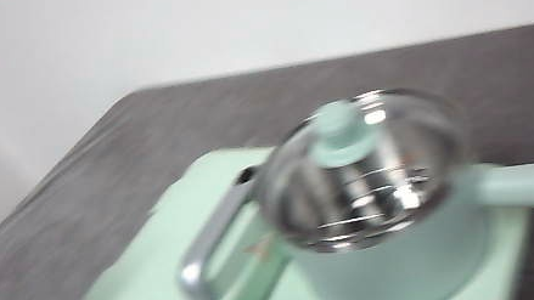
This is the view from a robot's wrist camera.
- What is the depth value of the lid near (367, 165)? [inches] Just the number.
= 14.5
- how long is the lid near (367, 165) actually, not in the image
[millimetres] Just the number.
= 149
